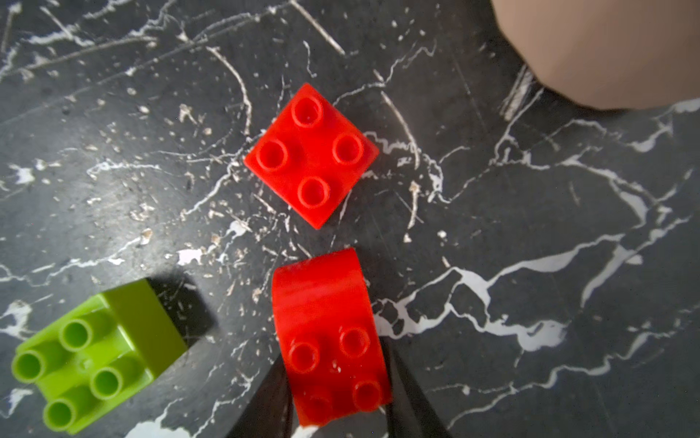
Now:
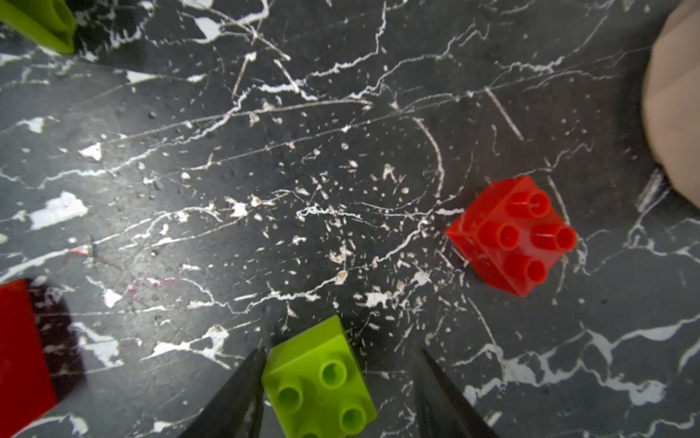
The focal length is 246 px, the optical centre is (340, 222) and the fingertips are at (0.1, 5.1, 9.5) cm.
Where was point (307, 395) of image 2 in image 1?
[56, 360]
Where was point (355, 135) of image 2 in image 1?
[142, 77]
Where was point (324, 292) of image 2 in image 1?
[129, 255]
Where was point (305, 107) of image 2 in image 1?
[81, 54]
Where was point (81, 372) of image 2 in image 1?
out of view
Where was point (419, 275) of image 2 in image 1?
[235, 224]
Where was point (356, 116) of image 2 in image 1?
[139, 55]
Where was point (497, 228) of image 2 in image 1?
[258, 148]
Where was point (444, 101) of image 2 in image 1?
[241, 23]
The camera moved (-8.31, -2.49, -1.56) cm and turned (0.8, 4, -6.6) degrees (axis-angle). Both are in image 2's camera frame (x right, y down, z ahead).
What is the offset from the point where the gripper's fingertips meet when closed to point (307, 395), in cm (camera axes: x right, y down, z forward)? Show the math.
Same point in image 1: (56, 360)
Lens distortion: small
Corrected for the turn = (56, 360) rotated by (-0.8, -4, 6.6) degrees = (-6, 340)
Parallax in x = -6 − 307 = -313 px
Pixels from centre = -6 − 340 = -346 px
Depth = (focal length × move right − pixels from centre × move ahead) ÷ parallax = (246 × (-8.31) − (-346) × (-1.56)) ÷ (-313) = (-2044.26 − 539.76) ÷ (-313) = -2584.02 ÷ (-313) = 8.3 cm
Right of the camera ≈ -1.1 cm
Down from the camera ≈ 5.4 cm
Offset = (right, down, depth) − fingertips = (-1.1, 5.4, 8.3) − (0.1, 5.1, 9.5) = (-1.2, 0.3, -1.2) cm
Would the fingertips close on that exact spot? yes
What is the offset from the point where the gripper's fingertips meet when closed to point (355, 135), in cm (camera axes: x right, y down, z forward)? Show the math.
Same point in image 1: (142, 77)
Lens distortion: small
Corrected for the turn = (142, 77) rotated by (-0.8, -4, 6.6) degrees = (133, 49)
Parallax in x = 133 − 355 = -222 px
Pixels from centre = 133 − 340 = -207 px
Depth = (focal length × move right − pixels from centre × move ahead) ÷ parallax = (246 × (-8.31) − (-207) × (-1.56)) ÷ (-222) = (-2044.26 − 322.92) ÷ (-222) = -2367.18 ÷ (-222) = 10.7 cm
Right of the camera ≈ 0.7 cm
Down from the camera ≈ -3.5 cm
Offset = (right, down, depth) − fingertips = (0.7, -3.5, 10.7) − (0.1, 5.1, 9.5) = (0.6, -8.6, 1.2) cm
Would the fingertips close on that exact spot? no
